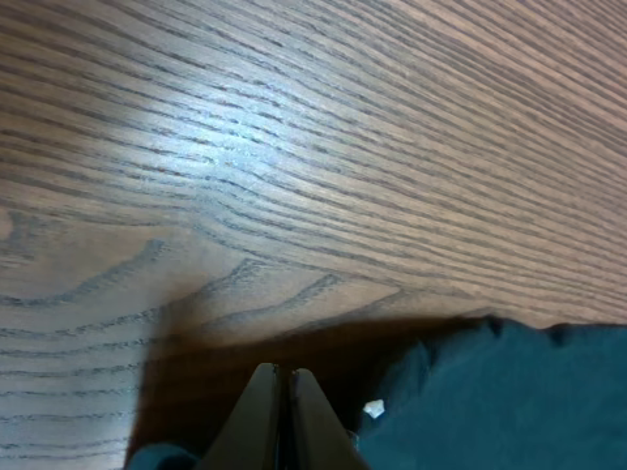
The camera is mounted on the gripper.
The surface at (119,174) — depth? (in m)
Approx. 0.115 m.
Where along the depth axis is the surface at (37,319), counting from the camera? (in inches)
Approx. 4.5 in.
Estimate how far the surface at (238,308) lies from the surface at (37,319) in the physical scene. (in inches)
Approx. 2.3 in.
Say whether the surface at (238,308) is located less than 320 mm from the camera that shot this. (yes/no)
Yes.
